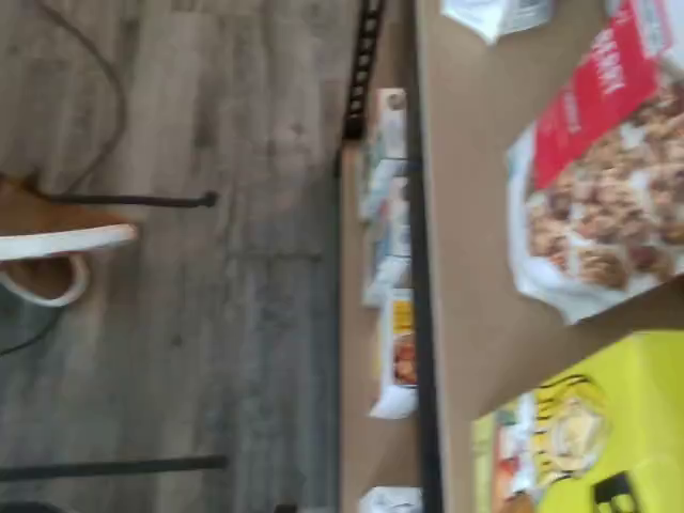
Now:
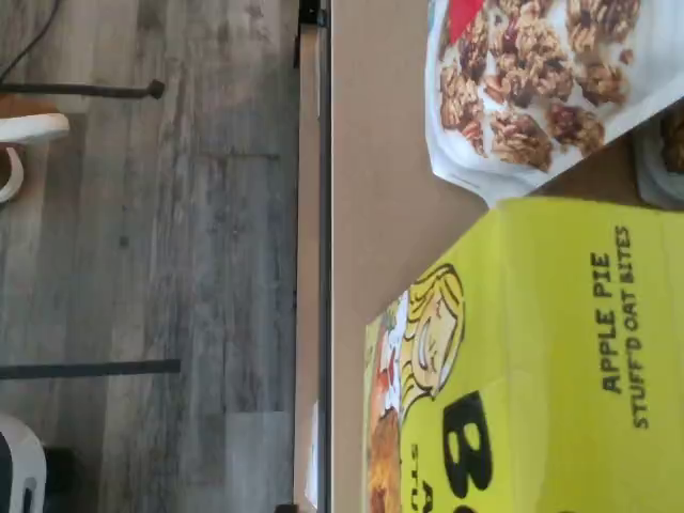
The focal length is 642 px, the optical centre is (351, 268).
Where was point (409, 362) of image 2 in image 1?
[543, 451]
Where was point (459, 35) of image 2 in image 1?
[544, 185]
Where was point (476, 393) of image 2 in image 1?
[625, 472]
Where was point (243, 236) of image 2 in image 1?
[288, 334]
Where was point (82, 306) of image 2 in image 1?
[137, 402]
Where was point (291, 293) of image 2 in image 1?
[334, 388]
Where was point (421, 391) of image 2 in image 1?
[562, 474]
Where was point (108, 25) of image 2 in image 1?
[166, 142]
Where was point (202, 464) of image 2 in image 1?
out of view
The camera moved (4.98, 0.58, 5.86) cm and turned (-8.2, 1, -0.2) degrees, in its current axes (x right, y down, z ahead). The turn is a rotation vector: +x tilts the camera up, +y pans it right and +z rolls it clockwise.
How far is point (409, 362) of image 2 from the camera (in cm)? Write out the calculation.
Same point in image 1: (543, 451)
Lens distortion: small
With the camera's turn undone = (543, 451) rotated by (8.2, -1, 0.2) degrees = (525, 355)
Disparity in x = 525 - 409 = 116 px
Pixels from centre = 525 - 351 = 174 px
Depth = (focal length × move right - pixels from centre × move ahead) / disparity = (642 × 4.98 - 174 × 5.86) / 116 = (3197.16 - 1019.64) / 116 = 2177.52 / 116 = 18.8 cm
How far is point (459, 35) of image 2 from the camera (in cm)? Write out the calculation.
Same point in image 1: (544, 185)
Lens distortion: small
With the camera's turn undone = (544, 185) rotated by (8.2, -1, 0.2) degrees = (538, 91)
Disparity in x = 538 - 459 = 79 px
Pixels from centre = 538 - 351 = 187 px
Depth = (focal length × move right - pixels from centre × move ahead) / disparity = (642 × 4.98 - 187 × 5.86) / 79 = (3197.16 - 1095.82) / 79 = 2101.34 / 79 = 26.6 cm
